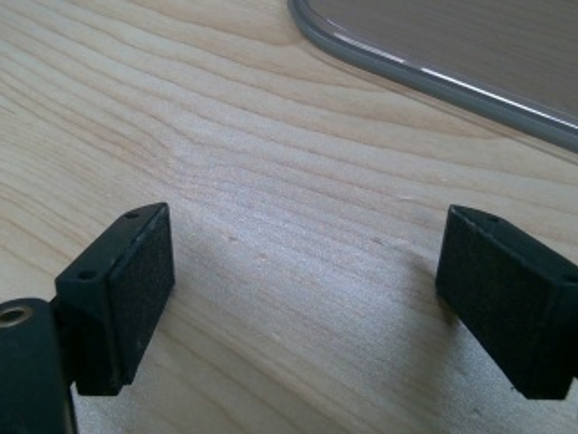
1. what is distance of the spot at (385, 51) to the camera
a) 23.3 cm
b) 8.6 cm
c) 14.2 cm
c)
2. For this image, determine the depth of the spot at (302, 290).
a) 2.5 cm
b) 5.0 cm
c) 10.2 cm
c)
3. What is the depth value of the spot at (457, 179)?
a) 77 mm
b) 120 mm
b)
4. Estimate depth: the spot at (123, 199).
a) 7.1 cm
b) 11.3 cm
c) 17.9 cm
b)
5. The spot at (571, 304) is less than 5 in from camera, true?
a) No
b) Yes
b)
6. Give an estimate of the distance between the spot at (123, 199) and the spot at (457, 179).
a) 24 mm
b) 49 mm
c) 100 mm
c)
